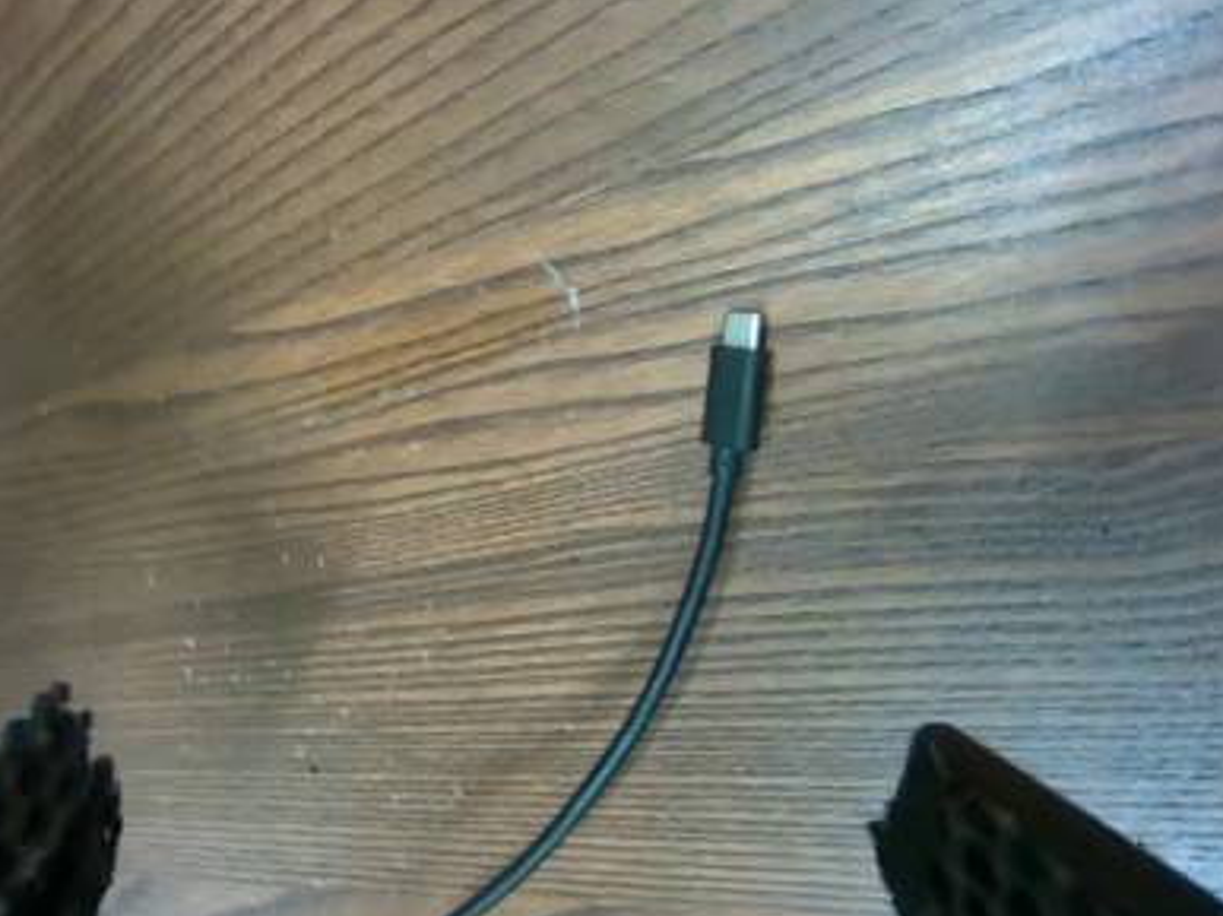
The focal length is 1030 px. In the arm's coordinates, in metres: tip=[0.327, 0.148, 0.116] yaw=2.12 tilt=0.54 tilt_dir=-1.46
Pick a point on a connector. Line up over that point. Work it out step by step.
Connector: at (736, 385)
Spot straight below the gripper: (830, 461)
Gap right in the picture ≈ -0.018 m
Gap up in the picture ≈ 0.015 m
Picture right, in the arm's axes = (cos(yaw), sin(yaw)) = (cos(2.12), sin(2.12)) = (-0.522, 0.853)
Picture up, in the arm's axes = (-sin(yaw), cos(yaw)) = (-0.853, -0.522)
Move = gap right × picture right + gap up × picture up = -0.018 × (-0.522, 0.853) + 0.015 × (-0.853, -0.522) = (-0.003, -0.023) m
Target = tip + move = (0.327, 0.148) + (-0.003, -0.023) = (0.324, 0.125) m
Length of the move = √((-0.003)² + (-0.023)²) = 0.023 m
Lined up to begin with (within 0.02 m)? 0.023 ≥ 0.02, so no
